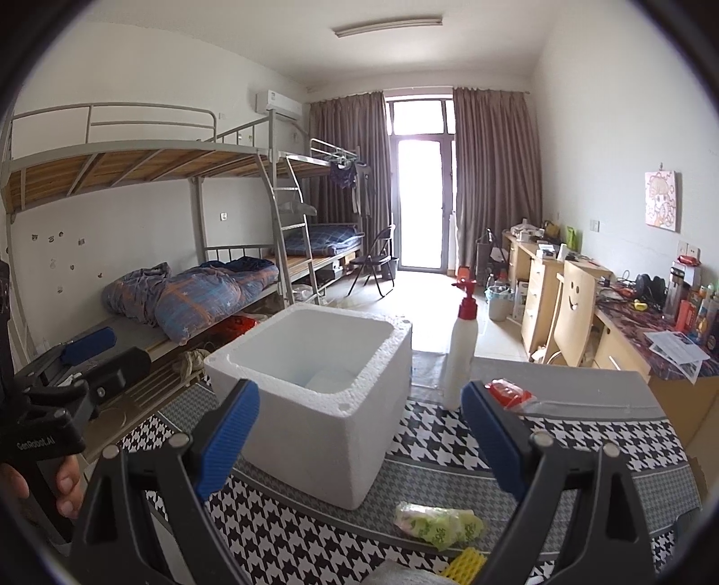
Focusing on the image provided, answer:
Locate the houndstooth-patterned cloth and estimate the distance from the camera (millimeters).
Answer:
(449,445), 325 millimeters

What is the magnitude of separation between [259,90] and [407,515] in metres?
3.990

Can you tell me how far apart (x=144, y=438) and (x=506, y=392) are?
0.586 meters

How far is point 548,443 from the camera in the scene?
0.203 ft

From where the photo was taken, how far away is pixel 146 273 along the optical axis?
1654 mm

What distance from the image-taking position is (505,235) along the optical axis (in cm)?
281.3

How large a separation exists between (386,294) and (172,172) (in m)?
2.521

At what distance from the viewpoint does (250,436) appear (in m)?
0.254

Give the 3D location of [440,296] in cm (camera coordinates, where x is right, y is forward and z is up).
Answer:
(90.2, 300.7, 11.2)

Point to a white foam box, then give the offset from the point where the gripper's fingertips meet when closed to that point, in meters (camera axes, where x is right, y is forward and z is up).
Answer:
(314, 405), offset (-0.035, 0.061, -0.035)

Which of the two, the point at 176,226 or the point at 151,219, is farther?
the point at 176,226

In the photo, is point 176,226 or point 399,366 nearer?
point 399,366

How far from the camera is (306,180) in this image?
3.827 metres

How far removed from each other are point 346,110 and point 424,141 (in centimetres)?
124.6

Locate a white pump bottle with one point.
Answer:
[463, 346]

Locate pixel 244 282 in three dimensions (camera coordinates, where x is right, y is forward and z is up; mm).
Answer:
(-766, 1703, 161)

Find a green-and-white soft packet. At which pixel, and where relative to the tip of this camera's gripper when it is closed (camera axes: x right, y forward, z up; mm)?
(438,524), offset (74, 66, -172)

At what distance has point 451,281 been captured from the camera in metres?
3.518

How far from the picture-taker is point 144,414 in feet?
3.580

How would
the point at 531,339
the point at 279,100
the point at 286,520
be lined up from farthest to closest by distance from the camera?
1. the point at 279,100
2. the point at 531,339
3. the point at 286,520

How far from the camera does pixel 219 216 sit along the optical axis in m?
2.498
